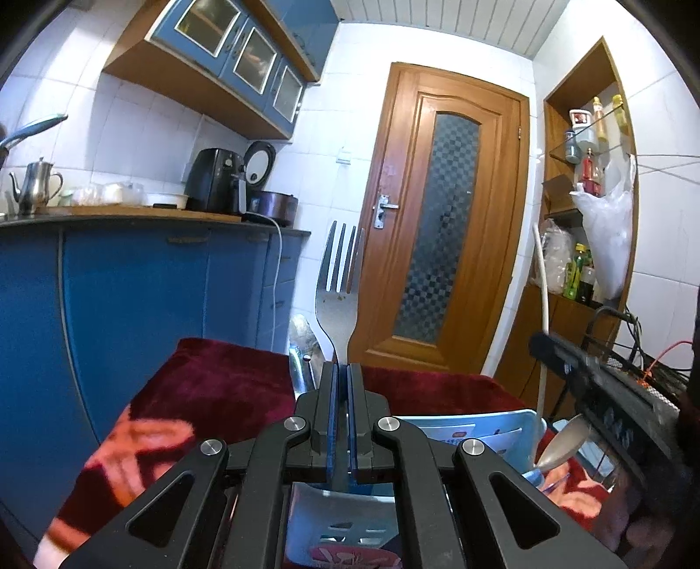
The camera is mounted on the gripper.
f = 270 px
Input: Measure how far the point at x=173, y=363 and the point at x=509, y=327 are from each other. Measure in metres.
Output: 1.488 m.
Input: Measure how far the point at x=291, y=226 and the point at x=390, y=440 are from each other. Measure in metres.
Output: 1.421 m.
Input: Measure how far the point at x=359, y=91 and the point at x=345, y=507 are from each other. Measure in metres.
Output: 1.711 m.
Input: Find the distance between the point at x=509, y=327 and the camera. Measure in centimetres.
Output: 127.4 cm.
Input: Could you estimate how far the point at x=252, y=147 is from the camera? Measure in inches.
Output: 45.2 in.
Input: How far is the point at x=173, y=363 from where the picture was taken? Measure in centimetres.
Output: 31.6 cm.
